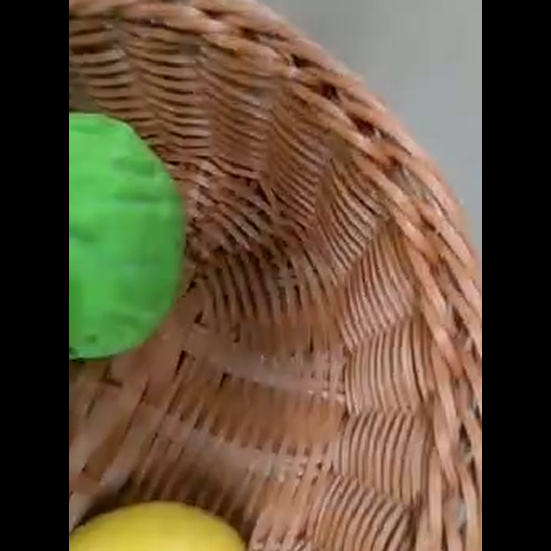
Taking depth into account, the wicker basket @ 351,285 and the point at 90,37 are 4 inches apart.
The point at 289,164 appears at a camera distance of 8 inches.
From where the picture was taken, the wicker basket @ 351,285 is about 8 inches away.
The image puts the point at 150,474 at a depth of 9 inches.
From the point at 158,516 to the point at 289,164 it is 5 inches.
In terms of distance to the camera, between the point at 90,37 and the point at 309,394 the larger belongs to the point at 309,394.
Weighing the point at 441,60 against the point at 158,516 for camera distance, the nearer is the point at 158,516.
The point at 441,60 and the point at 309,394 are 5 inches apart.
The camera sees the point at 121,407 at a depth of 9 inches.
